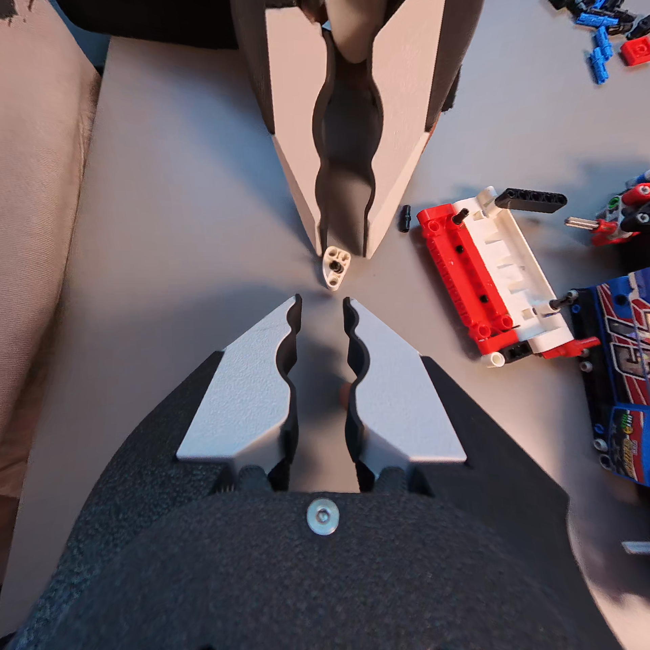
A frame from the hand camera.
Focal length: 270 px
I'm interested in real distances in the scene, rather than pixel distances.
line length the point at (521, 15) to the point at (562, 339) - 23 cm.
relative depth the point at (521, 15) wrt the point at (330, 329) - 3 cm.
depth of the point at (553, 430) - 15 cm.
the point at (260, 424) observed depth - 7 cm.
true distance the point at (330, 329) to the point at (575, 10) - 28 cm.
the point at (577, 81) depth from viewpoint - 18 cm.
